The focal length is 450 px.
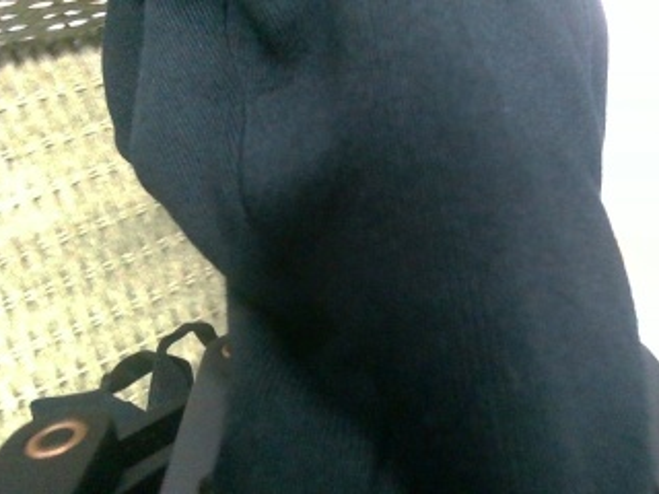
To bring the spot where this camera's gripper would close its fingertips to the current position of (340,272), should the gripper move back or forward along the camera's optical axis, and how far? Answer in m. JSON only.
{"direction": "back", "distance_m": 0.054}

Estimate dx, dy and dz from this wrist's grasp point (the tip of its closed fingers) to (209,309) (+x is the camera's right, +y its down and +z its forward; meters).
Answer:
(-0.087, 0.029, 0.154)

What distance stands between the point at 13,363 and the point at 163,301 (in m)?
0.080

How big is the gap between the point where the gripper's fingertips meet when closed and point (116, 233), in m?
0.207

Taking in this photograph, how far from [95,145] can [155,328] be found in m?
0.113

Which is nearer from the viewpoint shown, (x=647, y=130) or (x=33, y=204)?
(x=33, y=204)

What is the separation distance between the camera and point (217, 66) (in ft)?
0.213

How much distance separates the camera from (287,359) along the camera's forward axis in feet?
0.221

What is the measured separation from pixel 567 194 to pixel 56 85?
11.78 inches

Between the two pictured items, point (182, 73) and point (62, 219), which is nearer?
point (182, 73)

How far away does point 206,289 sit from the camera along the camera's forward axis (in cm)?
26.9

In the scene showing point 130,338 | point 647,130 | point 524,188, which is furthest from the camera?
point 647,130

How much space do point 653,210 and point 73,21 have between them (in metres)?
0.456

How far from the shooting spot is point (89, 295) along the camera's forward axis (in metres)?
0.258

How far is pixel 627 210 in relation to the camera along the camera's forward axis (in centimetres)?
36.5

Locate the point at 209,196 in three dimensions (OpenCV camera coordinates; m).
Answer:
(-0.017, -0.007, 0.066)

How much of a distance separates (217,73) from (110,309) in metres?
0.230

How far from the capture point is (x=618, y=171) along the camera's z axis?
0.369 meters

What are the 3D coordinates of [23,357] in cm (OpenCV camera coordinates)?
(-16.3, 5.9, 24.8)

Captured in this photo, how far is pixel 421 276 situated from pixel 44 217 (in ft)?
0.879

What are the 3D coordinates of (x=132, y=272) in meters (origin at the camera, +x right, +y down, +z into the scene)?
(-0.112, 0.015, 0.264)

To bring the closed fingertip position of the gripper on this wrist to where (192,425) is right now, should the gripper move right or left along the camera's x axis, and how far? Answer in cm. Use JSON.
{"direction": "left", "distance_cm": 3.8}

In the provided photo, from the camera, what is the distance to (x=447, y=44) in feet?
0.173

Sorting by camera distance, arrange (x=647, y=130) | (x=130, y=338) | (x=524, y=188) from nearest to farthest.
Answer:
1. (x=524, y=188)
2. (x=130, y=338)
3. (x=647, y=130)

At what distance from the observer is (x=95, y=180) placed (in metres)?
0.267

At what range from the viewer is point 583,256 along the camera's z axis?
5.3 cm
